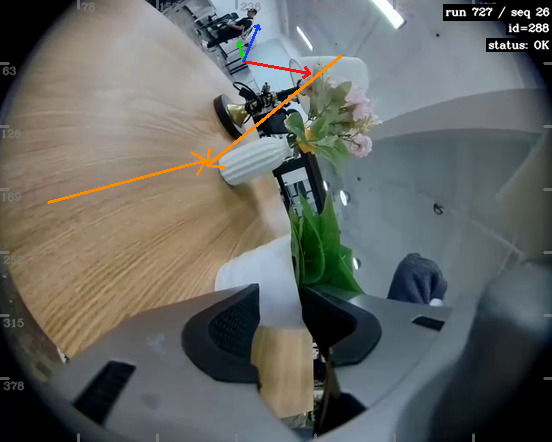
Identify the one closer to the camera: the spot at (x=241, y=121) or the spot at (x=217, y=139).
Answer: The spot at (x=217, y=139)
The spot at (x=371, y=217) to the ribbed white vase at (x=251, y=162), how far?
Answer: 519.5 cm
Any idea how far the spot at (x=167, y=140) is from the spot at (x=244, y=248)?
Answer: 19.4 cm
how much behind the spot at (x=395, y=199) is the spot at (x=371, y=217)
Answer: 139.8 cm
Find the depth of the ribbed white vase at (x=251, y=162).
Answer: 20.0 cm
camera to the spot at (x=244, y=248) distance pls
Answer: 22.6 cm
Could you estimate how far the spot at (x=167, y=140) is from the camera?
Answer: 11.1 cm
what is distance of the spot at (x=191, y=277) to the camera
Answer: 10.8 cm
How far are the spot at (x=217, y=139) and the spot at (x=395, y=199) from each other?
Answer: 408.5 cm
